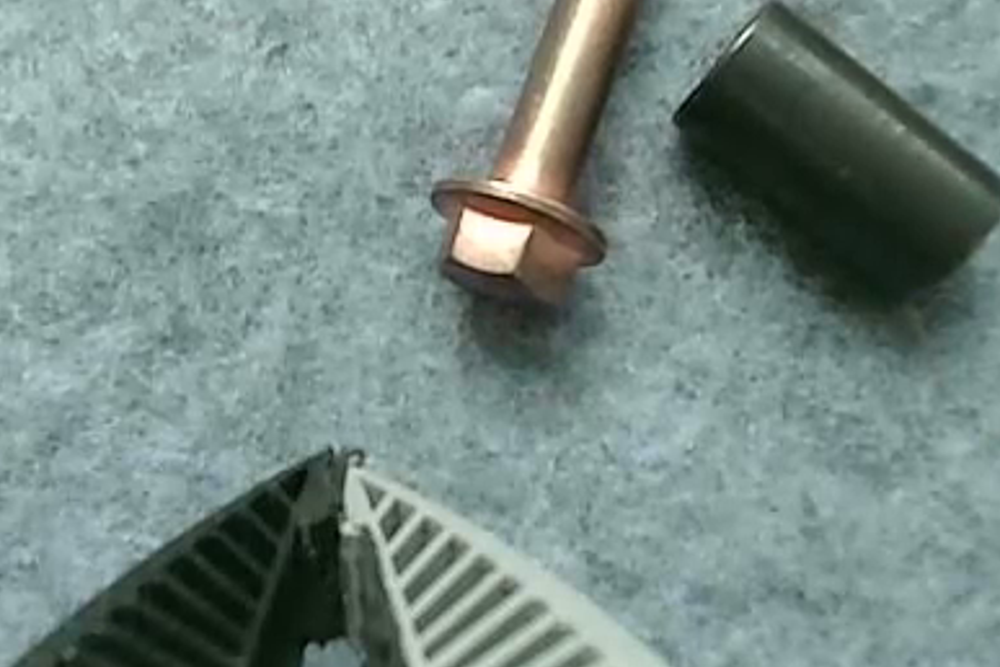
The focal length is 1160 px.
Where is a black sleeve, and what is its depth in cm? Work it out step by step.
Pixel: (846, 151)
Edge pixels: (717, 61), (968, 261)
Span in the image = √((968 − 717)² + (261 − 61)²) = 321 px
True span ≈ 3.4 cm
Distance from the camera = focal length × true span ÷ span in the image = 1160 × 3.4 ÷ 321 = 12.3 cm
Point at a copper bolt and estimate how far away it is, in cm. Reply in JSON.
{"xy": [582, 50], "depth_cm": 13.4}
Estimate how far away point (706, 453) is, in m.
0.138
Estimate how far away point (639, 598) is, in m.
0.137
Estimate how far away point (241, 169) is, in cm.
14.2
